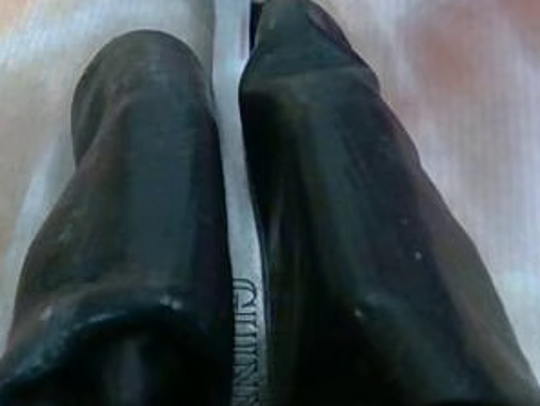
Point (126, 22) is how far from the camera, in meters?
0.111 meters

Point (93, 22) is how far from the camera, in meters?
0.111 meters

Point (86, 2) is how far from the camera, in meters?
0.113 meters

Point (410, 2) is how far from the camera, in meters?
0.107 meters

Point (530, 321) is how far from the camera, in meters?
0.088 meters

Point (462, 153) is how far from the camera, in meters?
0.097 meters

